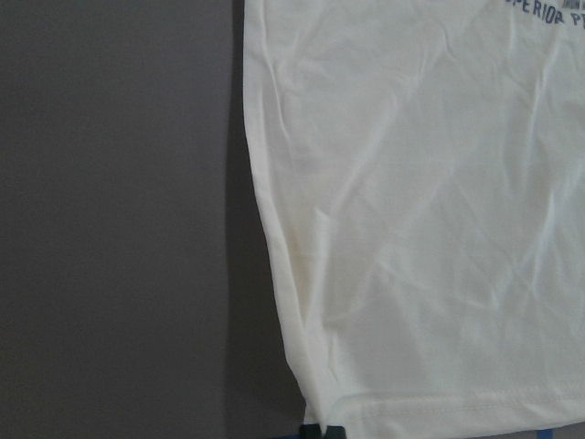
Depth estimate for the spot at <156, 157>, please.
Options: 649mm | 194mm | 355mm
Answer: 194mm
depth check: the spot at <480, 125> beyond the spot at <74, 192>?
Options: Yes | No
Answer: Yes
Is the spot at <200, 266> less than 100mm from the camera?
Options: Yes | No
Answer: No
Please determine how far apart the spot at <54, 294> and the spot at <480, 125> are.
Options: 363mm | 228mm
Answer: 228mm
